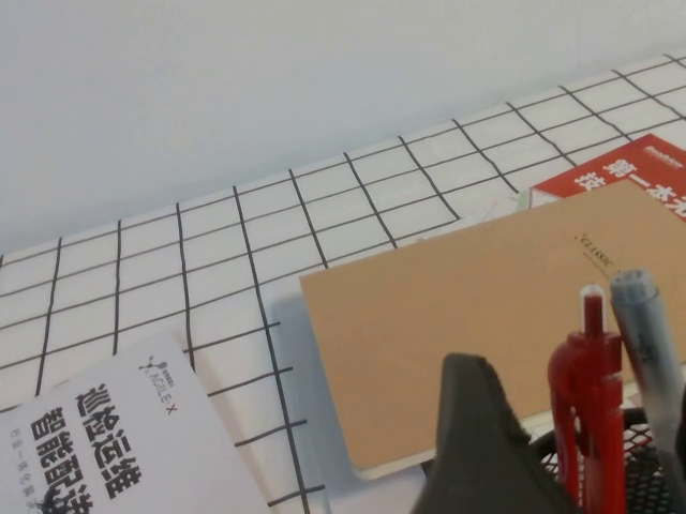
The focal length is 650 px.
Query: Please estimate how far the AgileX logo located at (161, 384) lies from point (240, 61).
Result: Roughly 24.2cm.
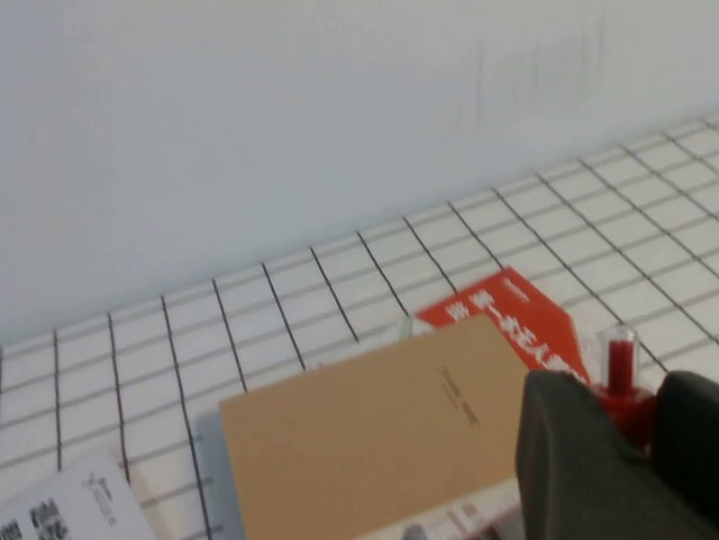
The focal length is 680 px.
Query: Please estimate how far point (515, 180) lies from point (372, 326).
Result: Roughly 23.5cm.
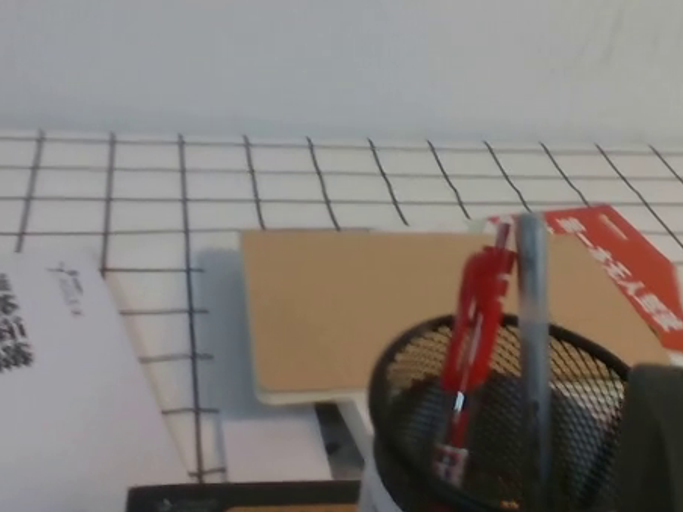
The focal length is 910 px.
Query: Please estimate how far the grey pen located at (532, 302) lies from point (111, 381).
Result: Roughly 23.0cm.
